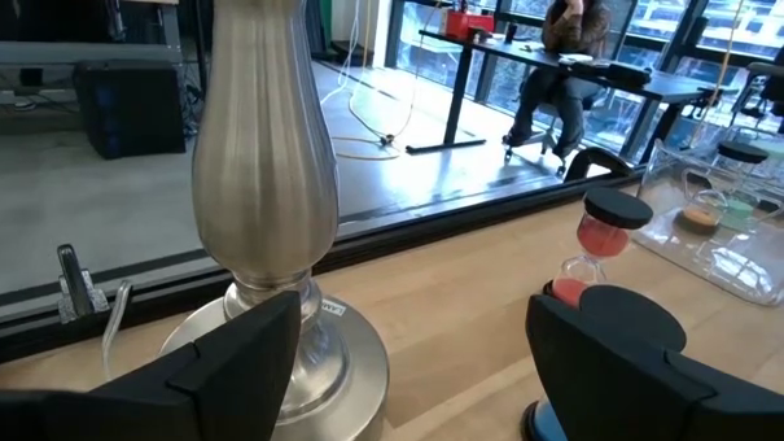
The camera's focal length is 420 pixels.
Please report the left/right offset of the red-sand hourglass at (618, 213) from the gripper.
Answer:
right: 158 millimeters
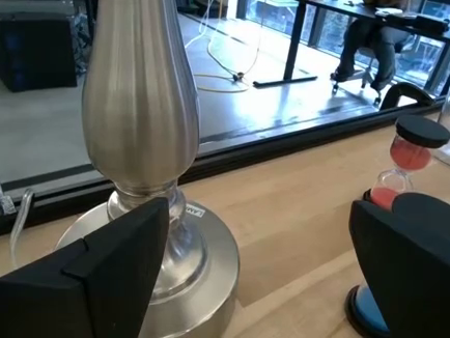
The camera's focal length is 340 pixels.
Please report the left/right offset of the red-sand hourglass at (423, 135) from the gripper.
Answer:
right: 158 millimeters
